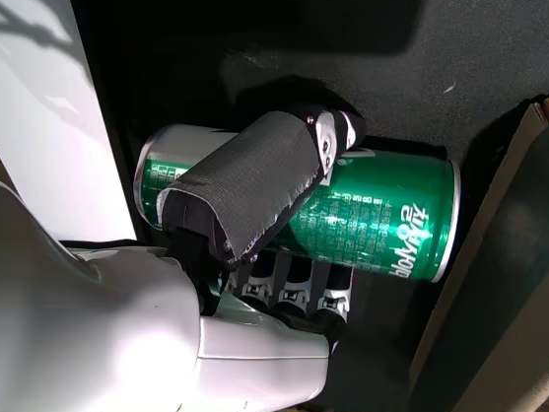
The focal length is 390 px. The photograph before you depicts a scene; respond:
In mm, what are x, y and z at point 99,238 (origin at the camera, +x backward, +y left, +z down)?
(-287, 129, 24)

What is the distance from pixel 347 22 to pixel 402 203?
7.5cm

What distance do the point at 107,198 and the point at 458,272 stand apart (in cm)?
21.8

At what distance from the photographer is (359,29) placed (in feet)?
0.498

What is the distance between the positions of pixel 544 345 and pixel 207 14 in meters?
0.173

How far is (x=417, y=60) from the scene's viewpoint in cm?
15.3

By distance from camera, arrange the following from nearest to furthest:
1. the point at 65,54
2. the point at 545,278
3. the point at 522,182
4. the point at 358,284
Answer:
1. the point at 545,278
2. the point at 522,182
3. the point at 65,54
4. the point at 358,284

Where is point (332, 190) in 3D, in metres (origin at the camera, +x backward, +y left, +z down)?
(-0.151, -0.023, -0.006)

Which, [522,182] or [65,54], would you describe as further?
[65,54]

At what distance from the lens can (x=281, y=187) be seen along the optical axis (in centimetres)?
11.6

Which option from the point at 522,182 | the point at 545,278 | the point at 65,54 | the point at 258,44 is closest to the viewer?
the point at 545,278

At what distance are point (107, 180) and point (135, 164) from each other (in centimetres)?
3.0

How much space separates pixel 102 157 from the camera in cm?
23.4

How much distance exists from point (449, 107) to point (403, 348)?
18.7 centimetres

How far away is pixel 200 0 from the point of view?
0.533 feet

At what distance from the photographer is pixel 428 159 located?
15.7cm

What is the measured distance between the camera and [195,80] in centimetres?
18.6

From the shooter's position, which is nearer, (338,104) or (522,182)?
(522,182)

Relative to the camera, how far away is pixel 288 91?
177 millimetres

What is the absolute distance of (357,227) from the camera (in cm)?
15.0

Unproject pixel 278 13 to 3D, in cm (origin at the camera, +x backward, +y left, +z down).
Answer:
(-15.7, -0.2, -7.9)

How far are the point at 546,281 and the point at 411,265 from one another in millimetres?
46
